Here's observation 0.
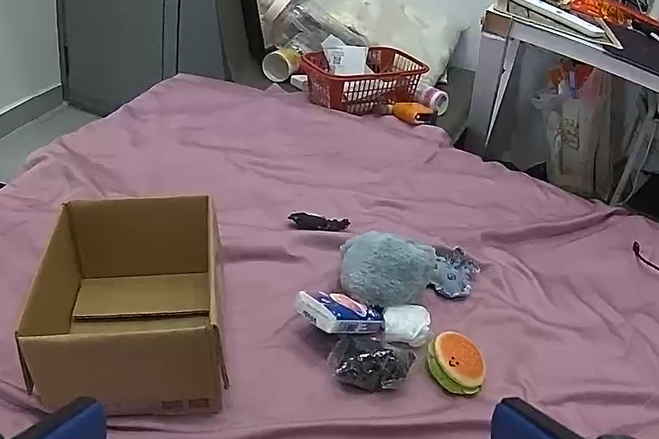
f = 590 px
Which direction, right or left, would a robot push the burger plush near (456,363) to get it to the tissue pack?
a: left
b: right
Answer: a
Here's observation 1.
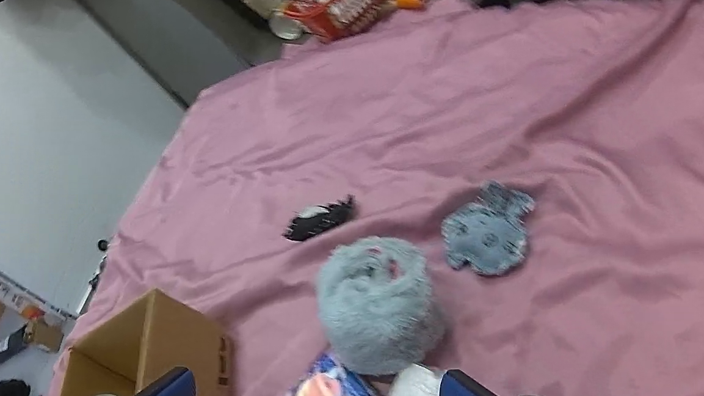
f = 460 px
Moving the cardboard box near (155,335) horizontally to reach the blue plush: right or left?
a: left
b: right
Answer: b
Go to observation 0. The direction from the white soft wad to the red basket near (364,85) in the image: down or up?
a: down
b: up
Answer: b
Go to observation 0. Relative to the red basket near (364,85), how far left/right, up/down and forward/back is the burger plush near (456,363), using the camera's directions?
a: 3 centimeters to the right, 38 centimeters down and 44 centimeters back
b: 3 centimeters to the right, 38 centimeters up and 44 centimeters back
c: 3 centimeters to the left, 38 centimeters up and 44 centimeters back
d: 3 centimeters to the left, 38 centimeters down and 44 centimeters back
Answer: a
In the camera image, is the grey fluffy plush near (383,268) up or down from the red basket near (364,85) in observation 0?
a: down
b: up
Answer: a
